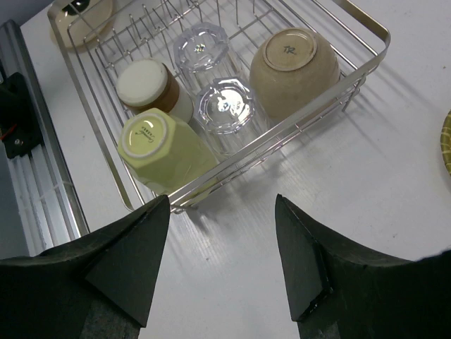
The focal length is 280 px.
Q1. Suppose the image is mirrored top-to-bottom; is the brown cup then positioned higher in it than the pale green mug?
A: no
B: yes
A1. A: no

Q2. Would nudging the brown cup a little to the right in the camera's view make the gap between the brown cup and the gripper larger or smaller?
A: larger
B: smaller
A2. B: smaller

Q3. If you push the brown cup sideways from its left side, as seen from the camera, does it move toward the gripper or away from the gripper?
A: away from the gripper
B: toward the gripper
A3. B: toward the gripper

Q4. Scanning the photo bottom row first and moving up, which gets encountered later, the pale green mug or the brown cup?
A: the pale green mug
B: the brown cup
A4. B: the brown cup

